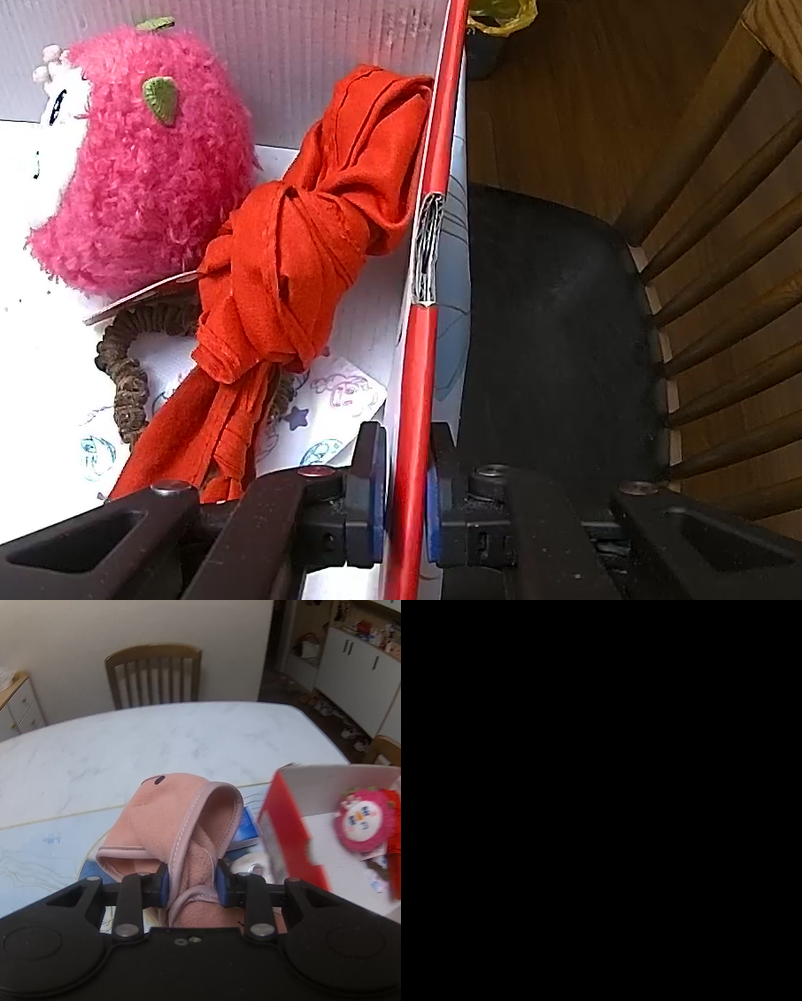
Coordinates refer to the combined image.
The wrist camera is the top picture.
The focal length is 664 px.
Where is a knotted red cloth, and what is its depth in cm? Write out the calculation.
Pixel: (301, 239)
Edges: (207, 247), (333, 325)
Span in pixels = sqrt((333 - 207)**2 + (325 - 247)**2) = 148 px
Physical span ~ 4.5 cm
Depth = focal length * physical span / span in pixels = 664 * 4.5 / 148 = 20.2 cm
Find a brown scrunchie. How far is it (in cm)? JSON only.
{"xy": [125, 371], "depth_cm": 21.6}
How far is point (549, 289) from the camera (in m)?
0.612
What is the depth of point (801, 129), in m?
0.417
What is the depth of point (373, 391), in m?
0.234
